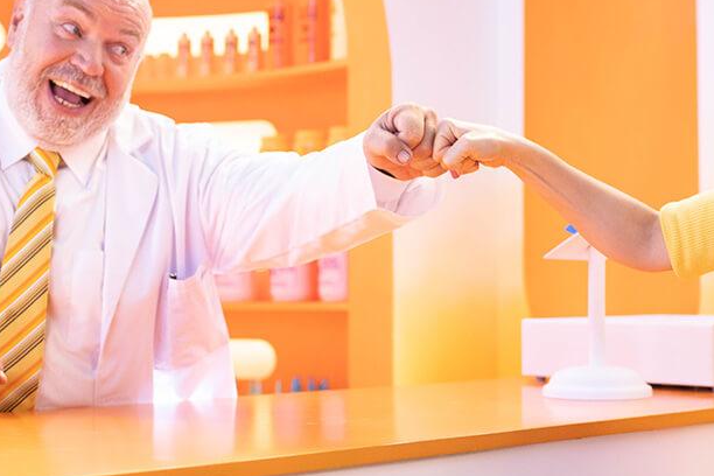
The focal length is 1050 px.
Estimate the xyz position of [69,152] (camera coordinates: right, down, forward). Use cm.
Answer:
(-53, -16, 201)

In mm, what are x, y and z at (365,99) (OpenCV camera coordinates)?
(31, -456, 3493)

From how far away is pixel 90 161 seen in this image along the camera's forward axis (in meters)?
2.03

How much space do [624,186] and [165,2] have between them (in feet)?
7.64

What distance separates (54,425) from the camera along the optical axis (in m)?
1.57

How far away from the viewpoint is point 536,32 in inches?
135

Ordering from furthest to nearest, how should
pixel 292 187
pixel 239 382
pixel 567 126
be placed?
1. pixel 239 382
2. pixel 567 126
3. pixel 292 187

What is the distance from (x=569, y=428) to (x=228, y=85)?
296cm

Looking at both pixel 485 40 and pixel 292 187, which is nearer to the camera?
pixel 292 187

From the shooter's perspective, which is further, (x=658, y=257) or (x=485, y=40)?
(x=485, y=40)

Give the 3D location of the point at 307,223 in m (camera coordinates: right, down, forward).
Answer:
(-0.09, -0.03, 1.99)

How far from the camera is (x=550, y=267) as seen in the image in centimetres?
336

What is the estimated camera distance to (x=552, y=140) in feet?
11.0

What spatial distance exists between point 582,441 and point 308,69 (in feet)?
8.61

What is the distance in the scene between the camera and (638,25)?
10.00ft

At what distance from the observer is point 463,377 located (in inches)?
139

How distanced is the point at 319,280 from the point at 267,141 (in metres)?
0.60

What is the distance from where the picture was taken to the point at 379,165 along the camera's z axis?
1.86m

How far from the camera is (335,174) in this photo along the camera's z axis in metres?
1.93

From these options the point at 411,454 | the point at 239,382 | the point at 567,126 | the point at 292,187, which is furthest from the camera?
the point at 239,382

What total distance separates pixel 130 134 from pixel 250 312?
2.35 m

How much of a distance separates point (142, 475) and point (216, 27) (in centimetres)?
370

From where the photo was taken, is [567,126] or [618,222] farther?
[567,126]
